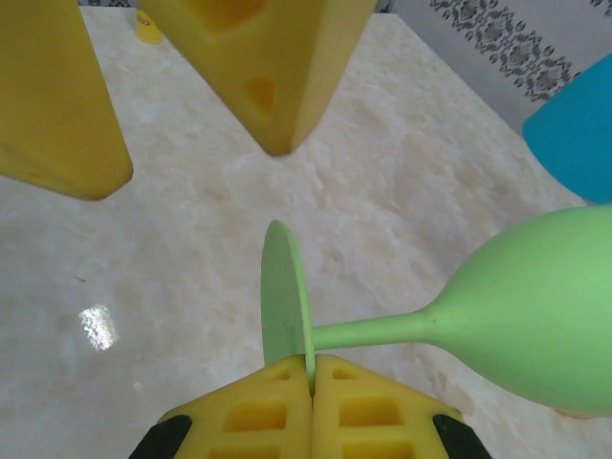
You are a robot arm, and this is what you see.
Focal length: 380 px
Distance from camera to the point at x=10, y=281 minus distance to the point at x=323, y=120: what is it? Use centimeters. -20.2
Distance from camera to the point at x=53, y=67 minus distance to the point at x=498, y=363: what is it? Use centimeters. -4.0
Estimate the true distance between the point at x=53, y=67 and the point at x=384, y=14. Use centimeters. 71.4
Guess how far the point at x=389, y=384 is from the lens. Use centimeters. 7.5
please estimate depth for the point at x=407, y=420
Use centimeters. 6.2
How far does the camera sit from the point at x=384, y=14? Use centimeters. 66.9
